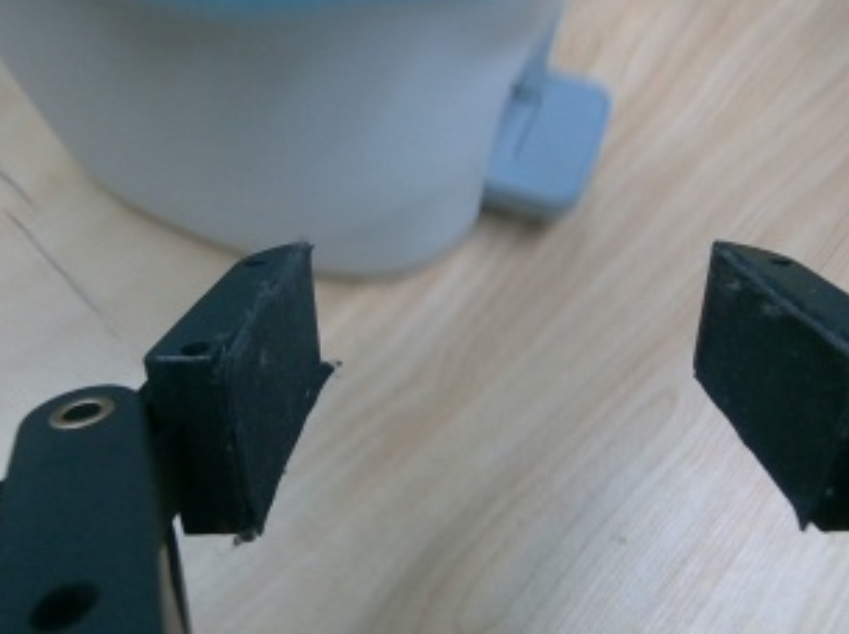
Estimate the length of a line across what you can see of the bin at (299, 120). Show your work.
True size ≈ 19.9 cm
Opposite edges: (48, 120), (605, 120)
Apparent size = 605 - 48 = 557 px
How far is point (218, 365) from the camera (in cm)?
7.2
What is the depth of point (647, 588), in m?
0.176
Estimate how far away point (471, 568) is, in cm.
17.6
